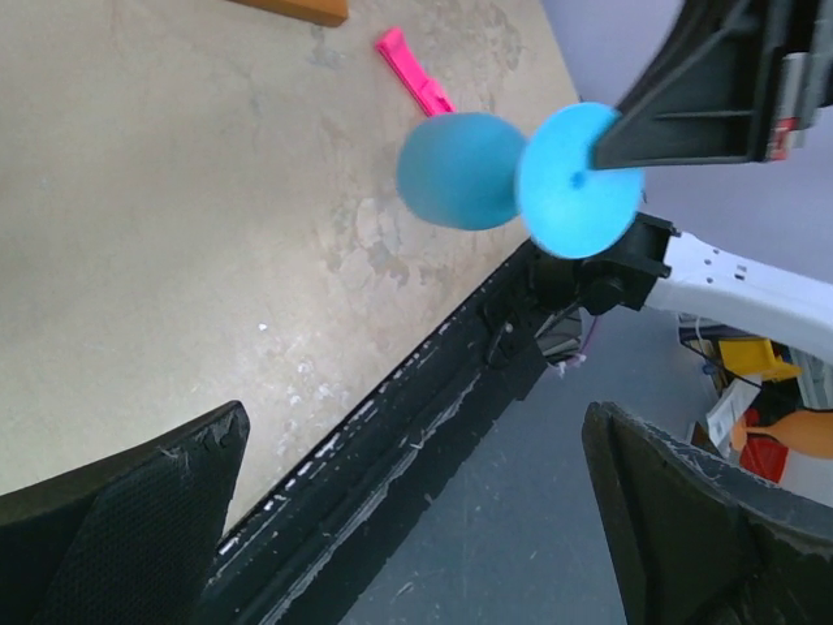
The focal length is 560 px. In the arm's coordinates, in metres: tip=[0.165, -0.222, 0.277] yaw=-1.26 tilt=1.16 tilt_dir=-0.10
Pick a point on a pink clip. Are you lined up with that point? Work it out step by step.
Pink clip: pixel (392, 46)
Going straight down, the gripper lands at: (139, 409)
Offset right in the image ≈ 0.168 m
Offset up in the image ≈ 0.319 m
Image right, in the arm's axes = (cos(yaw), sin(yaw)) = (cos(-1.26), sin(-1.26)) = (0.306, -0.952)
Image up, in the arm's axes = (-sin(yaw), cos(yaw)) = (0.952, 0.306)
Move = offset right × image right + offset up × image up = 0.168 × (0.306, -0.952) + 0.319 × (0.952, 0.306) = (0.355, -0.062) m
Goal = tip + move = (0.165, -0.222) + (0.355, -0.062) = (0.520, -0.284) m
Distance to move = √(0.355² + (-0.062)²) = 0.360 m
Lined up (within 0.02 m)? 0.360 ≥ 0.02, so no
